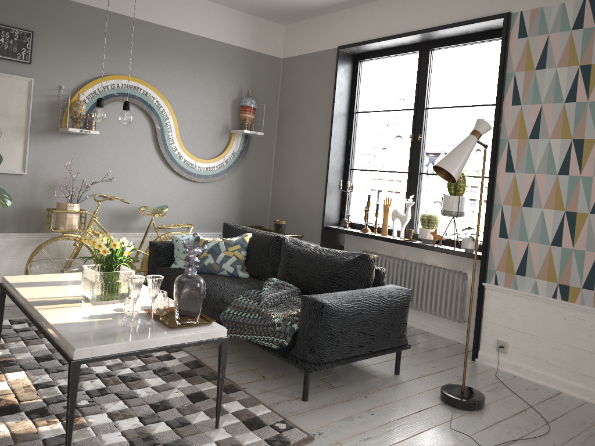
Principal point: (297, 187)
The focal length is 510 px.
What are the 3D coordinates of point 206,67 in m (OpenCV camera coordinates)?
(-0.94, -1.25, 5.34)

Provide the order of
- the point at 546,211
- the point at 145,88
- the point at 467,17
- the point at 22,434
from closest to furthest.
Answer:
1. the point at 22,434
2. the point at 546,211
3. the point at 467,17
4. the point at 145,88

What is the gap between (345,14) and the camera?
520 cm

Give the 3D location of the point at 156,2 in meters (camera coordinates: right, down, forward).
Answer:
(-1.36, -1.78, 4.95)

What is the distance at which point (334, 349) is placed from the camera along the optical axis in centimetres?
294

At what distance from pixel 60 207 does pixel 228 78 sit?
2187mm

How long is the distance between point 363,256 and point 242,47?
10.1ft

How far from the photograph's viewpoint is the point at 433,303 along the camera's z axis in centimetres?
443

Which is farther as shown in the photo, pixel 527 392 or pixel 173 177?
pixel 173 177

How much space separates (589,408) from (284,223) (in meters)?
3.02

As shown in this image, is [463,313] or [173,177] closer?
[463,313]

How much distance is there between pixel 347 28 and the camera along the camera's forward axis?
5.16m

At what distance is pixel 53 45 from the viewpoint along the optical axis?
439 cm

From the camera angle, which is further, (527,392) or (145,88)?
(145,88)

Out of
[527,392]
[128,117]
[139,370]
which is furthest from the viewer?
[527,392]

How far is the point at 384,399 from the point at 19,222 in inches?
129

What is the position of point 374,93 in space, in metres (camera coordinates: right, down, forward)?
(6.92, -8.52, 46.21)

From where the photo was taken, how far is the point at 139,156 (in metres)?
4.94

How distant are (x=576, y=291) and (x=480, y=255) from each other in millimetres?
719

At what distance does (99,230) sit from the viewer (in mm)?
4558

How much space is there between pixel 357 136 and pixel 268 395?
3164 mm

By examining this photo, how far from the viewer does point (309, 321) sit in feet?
9.55

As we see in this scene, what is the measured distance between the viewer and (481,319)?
3.87 metres
